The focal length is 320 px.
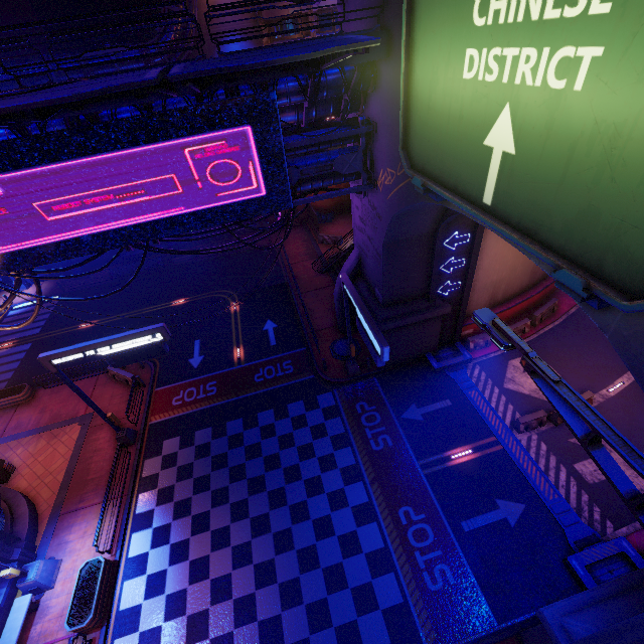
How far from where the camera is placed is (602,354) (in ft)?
62.4

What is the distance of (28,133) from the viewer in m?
9.21

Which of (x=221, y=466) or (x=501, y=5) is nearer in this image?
(x=501, y=5)

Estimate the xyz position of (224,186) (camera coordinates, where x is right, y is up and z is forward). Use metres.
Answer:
(-3.56, 4.96, 11.79)

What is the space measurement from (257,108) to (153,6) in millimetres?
3216

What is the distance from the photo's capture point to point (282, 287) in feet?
93.3

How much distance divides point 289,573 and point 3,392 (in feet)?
73.5

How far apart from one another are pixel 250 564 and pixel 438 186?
15801 millimetres

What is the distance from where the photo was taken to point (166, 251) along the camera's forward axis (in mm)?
14539

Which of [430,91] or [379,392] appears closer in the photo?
[430,91]

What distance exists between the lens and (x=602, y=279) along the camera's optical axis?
4672mm

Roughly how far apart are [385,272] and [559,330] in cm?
1345

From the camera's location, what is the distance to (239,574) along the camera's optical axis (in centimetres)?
1335

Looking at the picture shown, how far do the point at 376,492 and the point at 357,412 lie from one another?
4358 millimetres

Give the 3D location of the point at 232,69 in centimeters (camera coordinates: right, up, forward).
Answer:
(-164, 464, 592)

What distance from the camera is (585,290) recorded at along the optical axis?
4.80 m

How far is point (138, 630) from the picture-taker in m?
12.4

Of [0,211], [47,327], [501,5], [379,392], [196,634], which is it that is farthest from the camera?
[47,327]

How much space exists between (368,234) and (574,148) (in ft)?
40.1

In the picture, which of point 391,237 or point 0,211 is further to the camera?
point 391,237

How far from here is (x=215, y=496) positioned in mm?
15797

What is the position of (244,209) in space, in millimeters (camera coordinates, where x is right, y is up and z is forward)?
(-3107, 4470, 12828)

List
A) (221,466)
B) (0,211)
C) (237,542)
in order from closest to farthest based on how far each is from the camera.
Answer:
(0,211) < (237,542) < (221,466)
